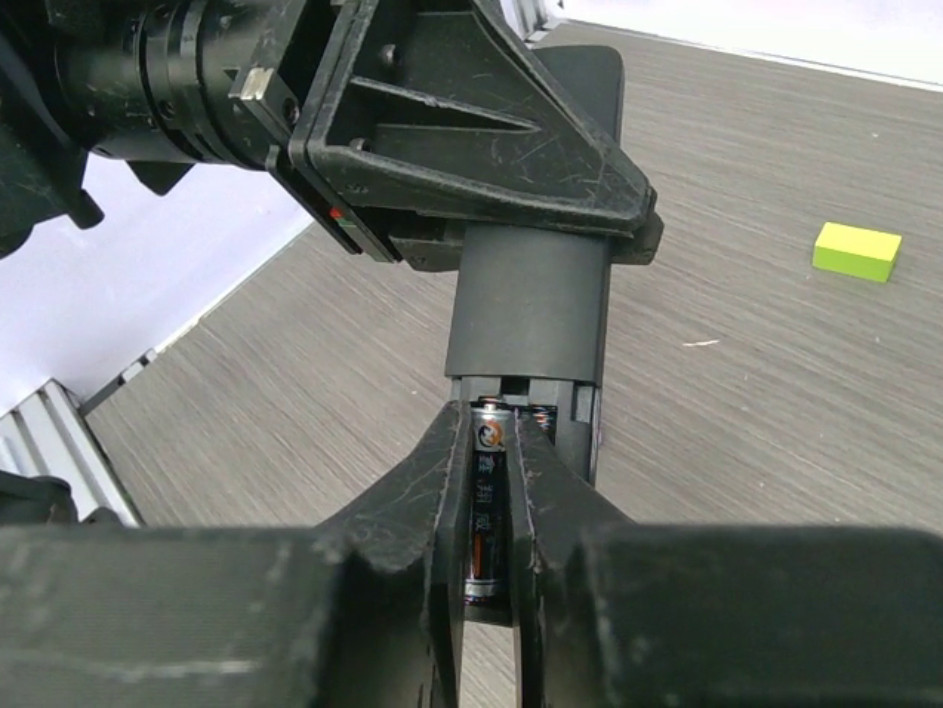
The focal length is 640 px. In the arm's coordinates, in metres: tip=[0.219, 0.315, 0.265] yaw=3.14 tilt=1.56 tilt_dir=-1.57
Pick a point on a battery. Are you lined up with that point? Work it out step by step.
Battery: at (492, 412)
Where the gripper would land if lowered straight down: (489, 427)
Error right in the picture: about 0.004 m
Error up in the picture: about -0.004 m
Picture right, in the arm's axes = (cos(yaw), sin(yaw)) = (cos(3.14), sin(3.14)) = (-1.000, 0.002)
Picture up, in the arm's axes = (-sin(yaw), cos(yaw)) = (-0.002, -1.000)
Move = error right * picture right + error up * picture up = 0.004 * (-1.000, 0.002) + (-0.004) * (-0.002, -1.000) = (-0.004, 0.004) m
Target = tip + move = (0.219, 0.315) + (-0.004, 0.004) = (0.215, 0.319) m
Distance to move = sqrt((-0.004)^2 + 0.004^2) = 0.006 m
Lined up (within 0.02 m)? 0.006 < 0.02, so yes
